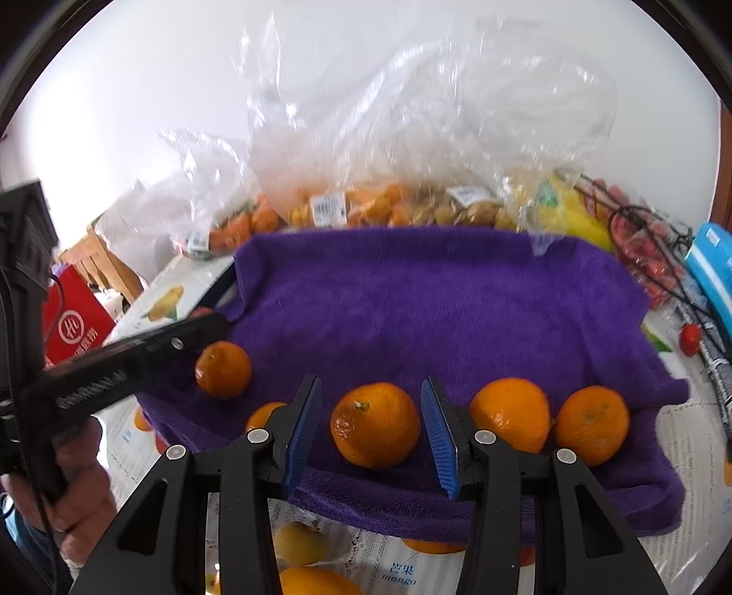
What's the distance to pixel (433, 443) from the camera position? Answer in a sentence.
It's about 9.0 cm away.
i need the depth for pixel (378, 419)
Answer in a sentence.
Its depth is about 11.5 cm.
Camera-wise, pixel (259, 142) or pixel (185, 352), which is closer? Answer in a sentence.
Pixel (185, 352) is closer to the camera.
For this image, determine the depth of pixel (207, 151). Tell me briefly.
21.6 cm, roughly.
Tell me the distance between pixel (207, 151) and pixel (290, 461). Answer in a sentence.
I get 29.0 cm.
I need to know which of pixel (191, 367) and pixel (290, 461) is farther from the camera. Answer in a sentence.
Pixel (191, 367) is more distant.
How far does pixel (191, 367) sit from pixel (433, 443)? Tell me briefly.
Looks like 19.8 cm.
